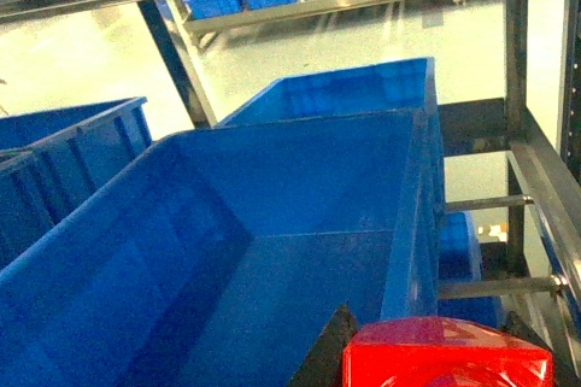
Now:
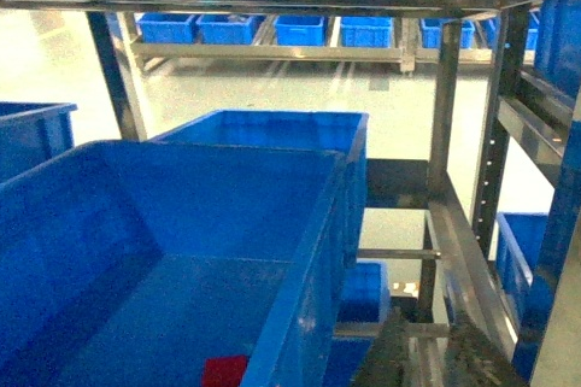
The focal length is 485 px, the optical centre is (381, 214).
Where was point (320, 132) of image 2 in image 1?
[386, 85]
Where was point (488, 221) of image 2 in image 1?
[578, 154]
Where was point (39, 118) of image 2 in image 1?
[115, 117]
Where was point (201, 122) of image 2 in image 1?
[265, 95]
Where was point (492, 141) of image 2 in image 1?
[575, 65]
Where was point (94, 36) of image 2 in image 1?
[148, 24]
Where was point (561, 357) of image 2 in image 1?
out of view
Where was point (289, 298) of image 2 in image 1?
[399, 288]
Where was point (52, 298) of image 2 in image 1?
[159, 295]
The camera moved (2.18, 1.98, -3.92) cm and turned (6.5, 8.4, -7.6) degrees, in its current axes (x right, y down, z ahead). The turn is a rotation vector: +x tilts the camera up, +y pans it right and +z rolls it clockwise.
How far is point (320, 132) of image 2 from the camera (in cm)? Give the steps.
Match in image 1: (386, 85)
Lens distortion: small
Without the rotation = (386, 85) rotated by (-6.5, -8.4, 7.6) degrees = (329, 139)
Disparity in x = 329 - 320 = 9 px, too small to triangulate
Depth ≈ 102.5 cm
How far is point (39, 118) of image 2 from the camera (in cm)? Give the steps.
Match in image 1: (115, 117)
Lens distortion: small
Without the rotation = (115, 117) rotated by (-6.5, -8.4, 7.6) degrees = (34, 125)
Disparity in y = 125 - 118 = 7 px, too small to triangulate
Depth ≈ 94.5 cm
